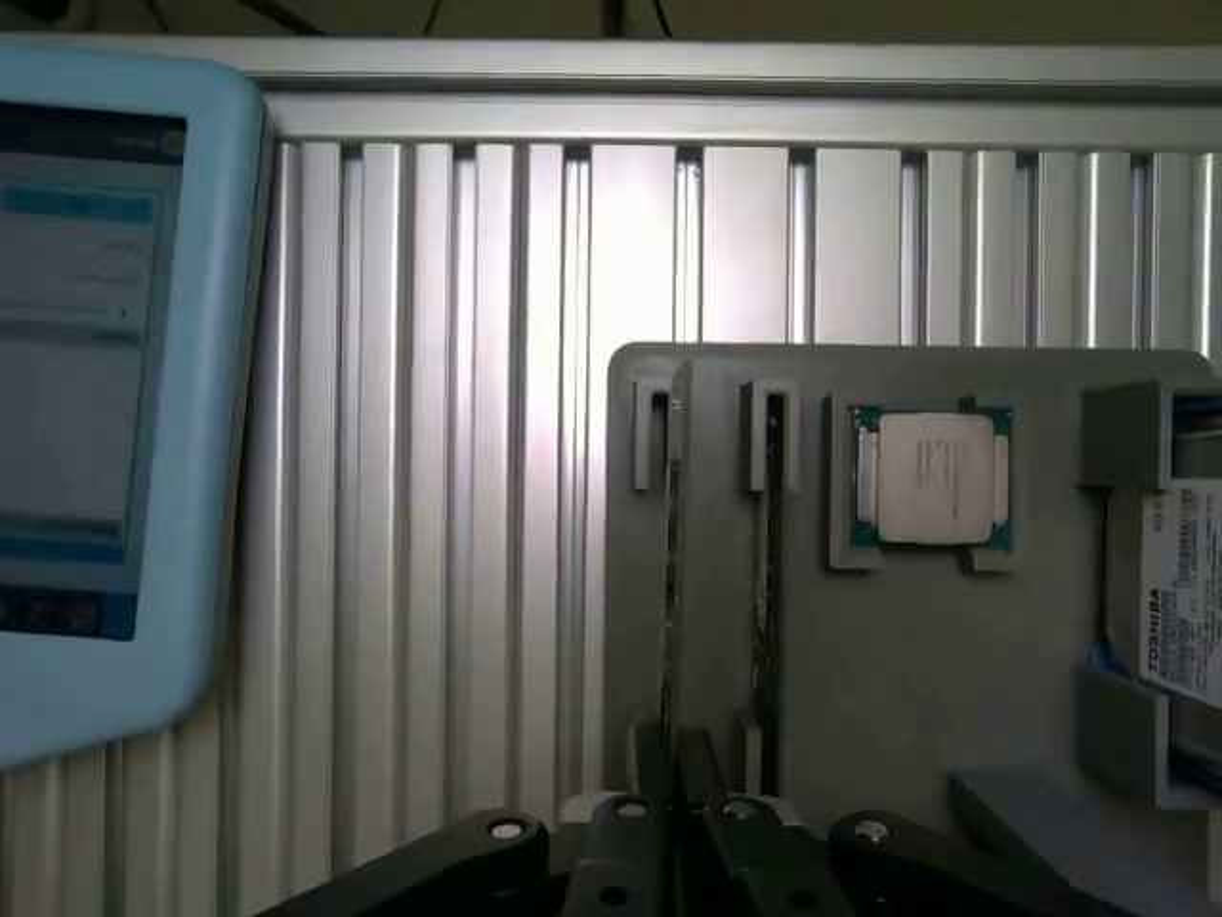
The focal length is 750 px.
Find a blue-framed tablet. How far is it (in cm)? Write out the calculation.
Location: (134, 153)
Edge pixels: (135, 56), (135, 732)
Size in pixels = 732 - 56 = 676 px
Physical size ≈ 21.0 cm
Depth = focal length * physical size / size in pixels = 750 * 21.0 / 676 = 23.3 cm
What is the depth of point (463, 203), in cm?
26.8
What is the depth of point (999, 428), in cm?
24.4
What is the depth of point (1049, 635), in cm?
25.5
